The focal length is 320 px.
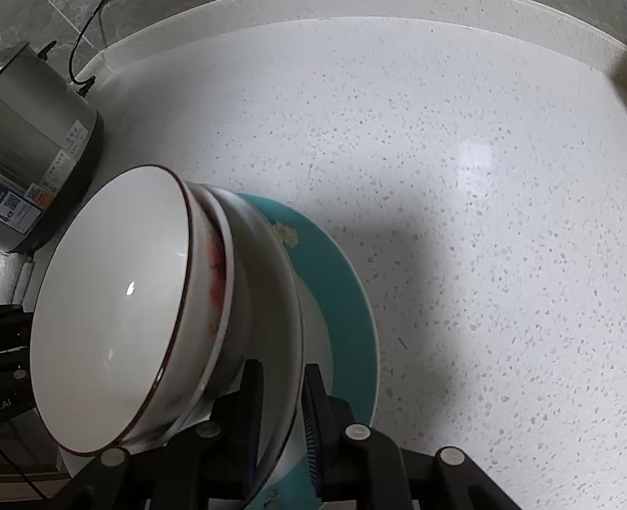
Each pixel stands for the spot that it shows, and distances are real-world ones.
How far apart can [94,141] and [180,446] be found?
0.391m

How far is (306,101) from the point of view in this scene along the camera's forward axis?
273mm

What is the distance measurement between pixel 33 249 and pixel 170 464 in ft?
1.358

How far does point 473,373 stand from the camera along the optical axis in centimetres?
15.7

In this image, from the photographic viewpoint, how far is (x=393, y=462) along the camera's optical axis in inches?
2.42

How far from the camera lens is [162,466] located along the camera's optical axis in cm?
5.4

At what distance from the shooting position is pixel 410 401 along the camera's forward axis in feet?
0.523

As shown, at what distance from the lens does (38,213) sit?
251 millimetres

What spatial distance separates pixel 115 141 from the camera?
1.128 feet

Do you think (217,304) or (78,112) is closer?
(217,304)

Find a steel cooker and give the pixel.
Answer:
[18,151]

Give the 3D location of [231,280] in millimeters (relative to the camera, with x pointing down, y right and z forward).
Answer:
(8, -26, 96)

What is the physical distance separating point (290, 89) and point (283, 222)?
20.5 centimetres

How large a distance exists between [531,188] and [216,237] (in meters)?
0.223

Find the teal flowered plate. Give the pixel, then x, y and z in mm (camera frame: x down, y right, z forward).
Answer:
(350, 294), at (16, 16, 130)

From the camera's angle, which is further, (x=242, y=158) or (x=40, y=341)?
(x=242, y=158)

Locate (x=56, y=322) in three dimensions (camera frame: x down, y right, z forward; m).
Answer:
(0.031, -0.130, 0.117)

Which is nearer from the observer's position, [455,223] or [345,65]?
[455,223]

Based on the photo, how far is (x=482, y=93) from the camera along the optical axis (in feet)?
0.774
